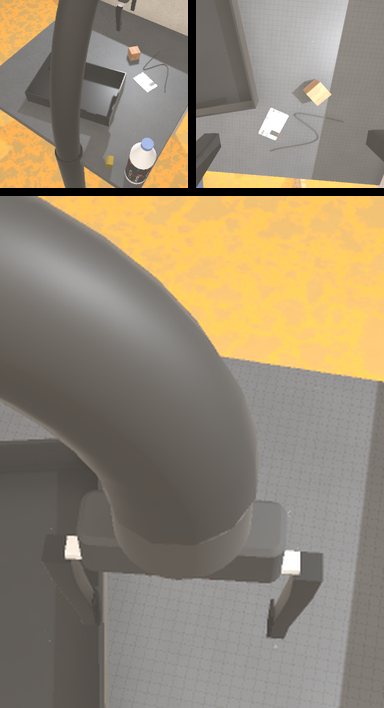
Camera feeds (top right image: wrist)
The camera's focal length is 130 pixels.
Which is the far one, the cube at pixel <316, 92> or the card at pixel <273, 124>?
Options: the card | the cube
-> the card
Which is the far one, point <239, 70> or point <267, 131>?
Options: point <239, 70> | point <267, 131>
-> point <267, 131>
Which is the far one, point <286, 3> or point <329, 79>?
Options: point <286, 3> | point <329, 79>
-> point <329, 79>
what depth is point <367, 31> at
Options: 322 millimetres | 189 millimetres
-> 322 millimetres
Estimate the distance from the camera to point <234, 27>.
Options: 282 millimetres | 191 millimetres | 130 millimetres | 417 millimetres
-> 282 millimetres
Estimate, in the real 3D scene, the distance from the cube at pixel <316, 92> to the card at pixel <273, 124>.
Options: 147 millimetres | 102 millimetres | 212 millimetres | 306 millimetres
-> 147 millimetres
what is distance of point <284, 72> to the camera
Options: 325 millimetres | 472 millimetres | 224 millimetres
-> 325 millimetres
